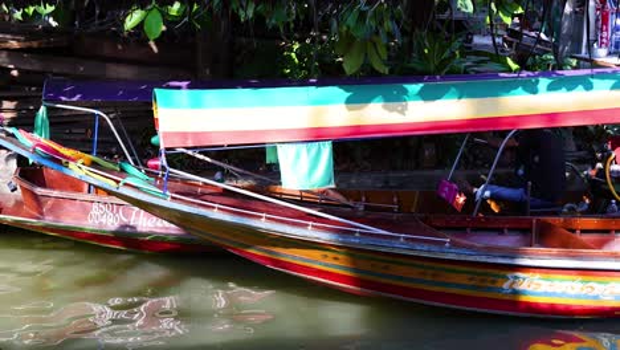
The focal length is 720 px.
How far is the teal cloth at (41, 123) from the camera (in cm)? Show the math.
Edge pixels: (42, 104), (42, 137)
Real span ≈ 31.7 cm
Span in pixels = 137 - 104 = 33 px
Depth = focal length × real span / span in pixels = 720 × 31.7 / 33 = 691.6 cm
